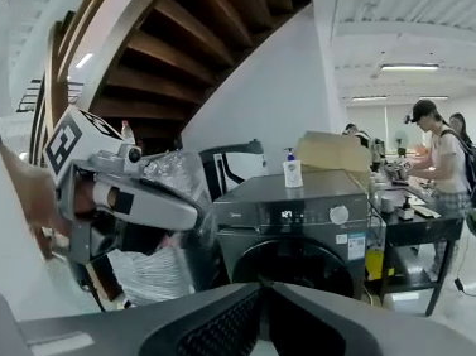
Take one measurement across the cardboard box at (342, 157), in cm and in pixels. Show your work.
Actual size: about 57.7 cm
Endpoints: (298, 142), (368, 167)
Apparent size = sqrt((368 - 298)^2 + (167 - 142)^2) = 74 px
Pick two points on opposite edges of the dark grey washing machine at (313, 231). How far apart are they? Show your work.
Actual size: about 58.6 cm
Endpoints: (217, 224), (367, 235)
Apparent size = sqrt((367 - 217)^2 + (235 - 224)^2) = 150 px
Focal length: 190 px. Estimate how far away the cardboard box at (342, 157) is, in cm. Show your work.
Depth = focal length * actual size / apparent size = 190 * 57.7 / 74 = 148.1 cm
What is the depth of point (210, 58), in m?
1.61
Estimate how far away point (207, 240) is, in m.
1.12
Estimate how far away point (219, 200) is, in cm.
79.6
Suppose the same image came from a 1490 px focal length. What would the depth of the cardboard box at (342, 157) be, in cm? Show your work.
Depth = focal length * actual size / apparent size = 1490 * 57.7 / 74 = 1161.8 cm
